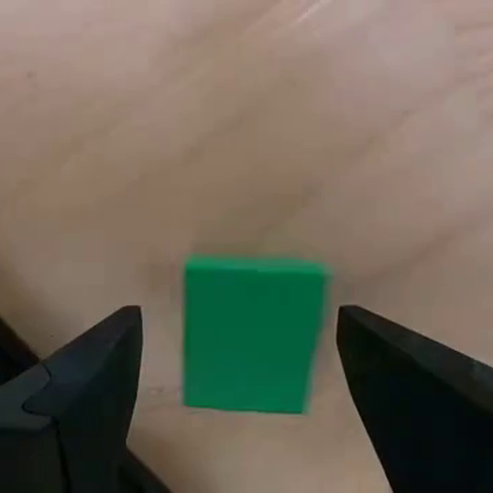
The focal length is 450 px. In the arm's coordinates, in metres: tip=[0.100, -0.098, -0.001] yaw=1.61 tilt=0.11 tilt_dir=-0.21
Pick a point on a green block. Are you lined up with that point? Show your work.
Green block: at (252, 333)
Spot straight below the gripper: (236, 328)
Gap right in the picture ~ 0.004 m
Gap up in the picture ~ 0.002 m
Picture right, in the arm's axes = (cos(yaw), sin(yaw)) = (cos(1.61), sin(1.61)) = (-0.039, 0.999)
Picture up, in the arm's axes = (-sin(yaw), cos(yaw)) = (-0.999, -0.039)
Move = gap right * picture right + gap up * picture up = 0.004 * (-0.039, 0.999) + 0.002 * (-0.999, -0.039) = (-0.002, 0.004) m
Goal = tip + move = (0.100, -0.098) + (-0.002, 0.004) = (0.098, -0.094) m
Length of the move = sqrt((-0.002)**2 + 0.004**2) = 0.004 m
Lined up (within 0.02 m)? 0.004 < 0.02, so yes
